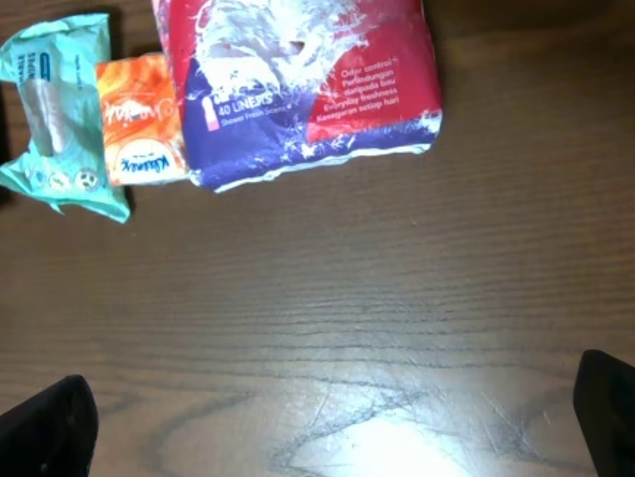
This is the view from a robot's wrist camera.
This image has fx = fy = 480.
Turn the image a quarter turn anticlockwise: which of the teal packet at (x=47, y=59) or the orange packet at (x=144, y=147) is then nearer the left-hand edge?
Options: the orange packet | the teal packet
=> the teal packet
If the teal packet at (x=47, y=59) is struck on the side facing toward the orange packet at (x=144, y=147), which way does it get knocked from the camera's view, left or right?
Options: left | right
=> left
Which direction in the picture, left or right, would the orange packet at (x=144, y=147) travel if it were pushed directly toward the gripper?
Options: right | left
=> right
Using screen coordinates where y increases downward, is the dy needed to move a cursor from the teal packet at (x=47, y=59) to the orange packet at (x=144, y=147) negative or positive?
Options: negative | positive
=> positive
